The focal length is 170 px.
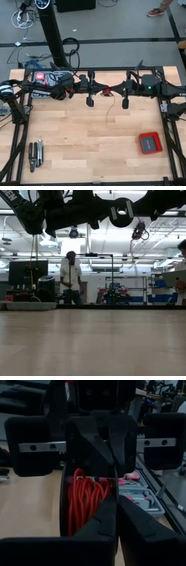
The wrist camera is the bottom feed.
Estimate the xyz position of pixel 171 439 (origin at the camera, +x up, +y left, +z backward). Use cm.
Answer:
(3.7, -8.7, -18.1)

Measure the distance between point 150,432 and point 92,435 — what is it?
75 millimetres

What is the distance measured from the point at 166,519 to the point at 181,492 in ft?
5.856

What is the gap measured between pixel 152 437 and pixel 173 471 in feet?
8.481

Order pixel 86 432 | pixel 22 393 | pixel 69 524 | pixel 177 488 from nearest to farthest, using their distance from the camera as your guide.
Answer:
pixel 69 524
pixel 86 432
pixel 22 393
pixel 177 488

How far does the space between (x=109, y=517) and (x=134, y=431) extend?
111mm

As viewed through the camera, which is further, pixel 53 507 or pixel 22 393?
pixel 22 393

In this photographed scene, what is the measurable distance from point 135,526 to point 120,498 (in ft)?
0.105

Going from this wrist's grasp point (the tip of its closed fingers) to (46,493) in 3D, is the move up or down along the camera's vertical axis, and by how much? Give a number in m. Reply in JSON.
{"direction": "down", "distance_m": 0.046}

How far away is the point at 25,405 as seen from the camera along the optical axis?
0.907 m

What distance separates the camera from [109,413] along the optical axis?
7.66 inches

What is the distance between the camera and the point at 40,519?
1.447 ft

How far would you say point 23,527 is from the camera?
41.3cm

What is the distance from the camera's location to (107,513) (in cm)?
7.7

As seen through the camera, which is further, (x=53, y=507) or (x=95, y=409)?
(x=53, y=507)

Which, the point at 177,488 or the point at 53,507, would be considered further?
the point at 177,488

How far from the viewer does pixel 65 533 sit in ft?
0.332

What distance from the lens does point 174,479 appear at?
229.0 cm

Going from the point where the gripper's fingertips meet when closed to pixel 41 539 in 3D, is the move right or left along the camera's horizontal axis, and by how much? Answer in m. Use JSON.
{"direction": "left", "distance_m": 0.026}

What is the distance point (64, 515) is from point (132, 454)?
0.096 metres

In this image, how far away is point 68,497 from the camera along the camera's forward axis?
4.27 inches

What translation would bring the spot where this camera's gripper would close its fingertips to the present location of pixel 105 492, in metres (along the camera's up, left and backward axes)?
(0.006, 0.007, -0.003)

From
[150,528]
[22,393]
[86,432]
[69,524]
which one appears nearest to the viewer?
[150,528]

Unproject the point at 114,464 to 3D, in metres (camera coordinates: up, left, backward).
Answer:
(0.005, -0.014, -0.110)

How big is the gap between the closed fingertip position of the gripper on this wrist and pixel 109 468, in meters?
0.023

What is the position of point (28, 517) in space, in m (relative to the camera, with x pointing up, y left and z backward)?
(-0.115, 0.168, -0.442)

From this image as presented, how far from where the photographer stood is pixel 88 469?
14.9 centimetres
